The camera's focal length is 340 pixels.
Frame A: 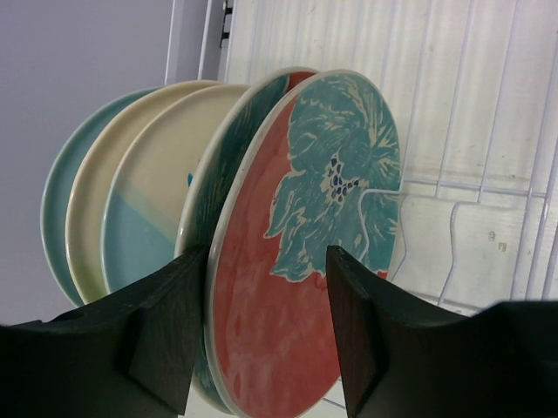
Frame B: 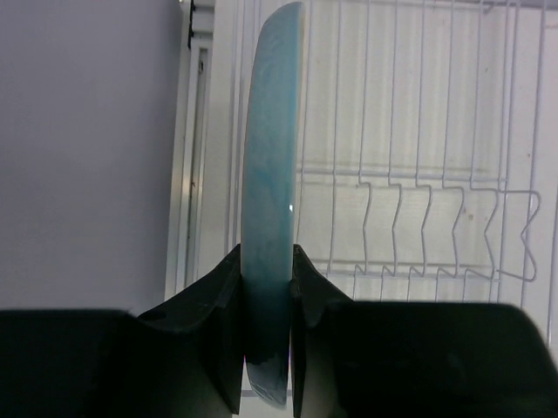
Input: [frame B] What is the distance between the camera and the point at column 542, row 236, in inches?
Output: 15.2 in.
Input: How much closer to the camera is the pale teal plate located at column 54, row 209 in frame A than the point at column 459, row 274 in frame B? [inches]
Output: 6.8 in.
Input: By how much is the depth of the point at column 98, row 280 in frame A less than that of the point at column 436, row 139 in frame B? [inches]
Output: 6.6 in.
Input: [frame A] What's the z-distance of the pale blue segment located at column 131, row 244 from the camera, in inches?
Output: 7.8 in.
